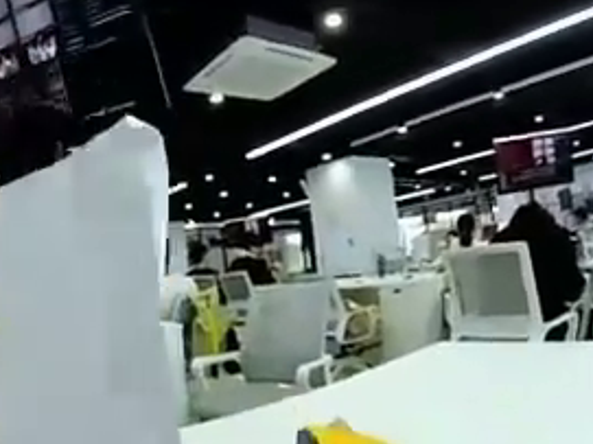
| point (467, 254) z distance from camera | 181.3 centimeters |
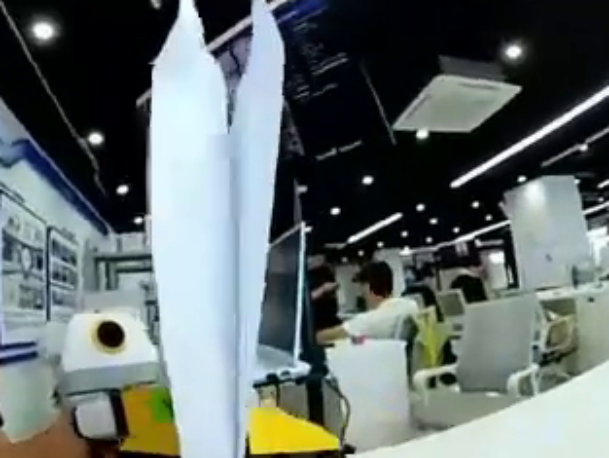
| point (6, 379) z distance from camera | 200.9 centimeters |
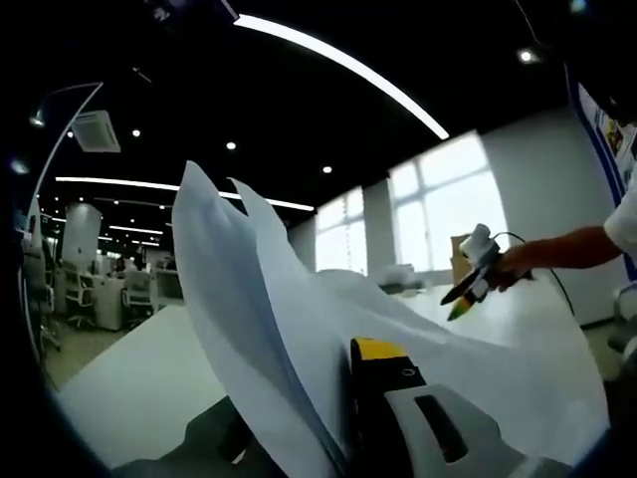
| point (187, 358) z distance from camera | 23.1 centimeters |
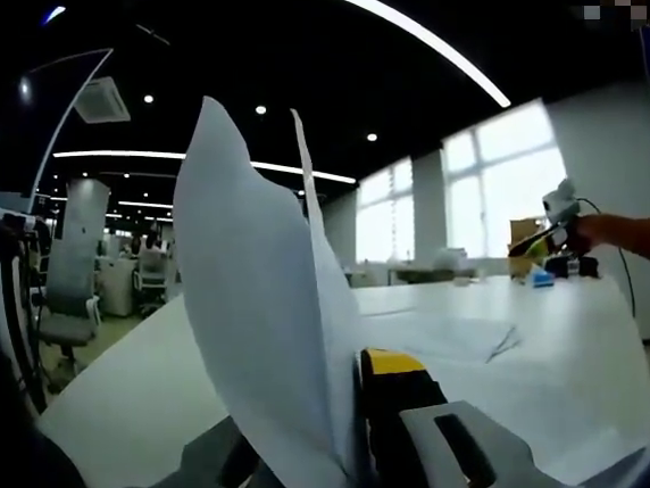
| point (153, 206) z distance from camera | 545.5 centimeters |
